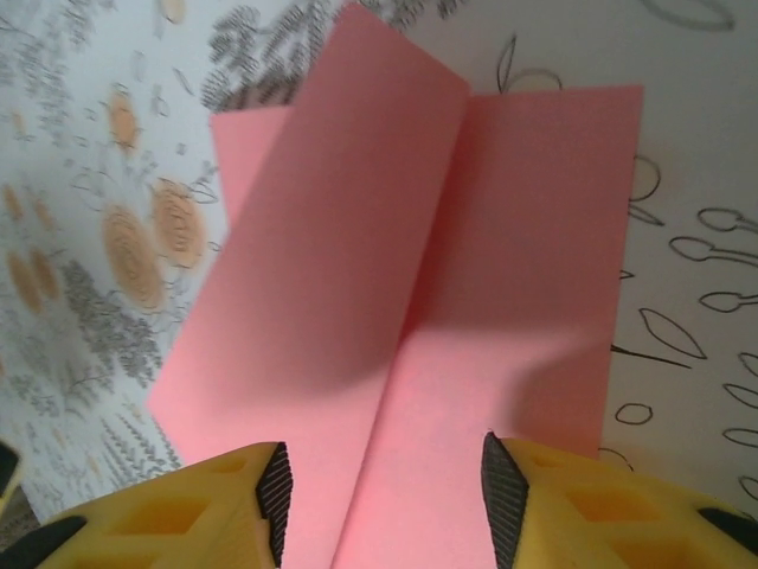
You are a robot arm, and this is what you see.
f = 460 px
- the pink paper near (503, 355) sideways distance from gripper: 2.4 centimetres right
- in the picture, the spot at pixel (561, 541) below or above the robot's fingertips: below
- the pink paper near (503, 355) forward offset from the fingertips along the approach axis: 1.0 centimetres
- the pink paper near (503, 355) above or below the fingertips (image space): above
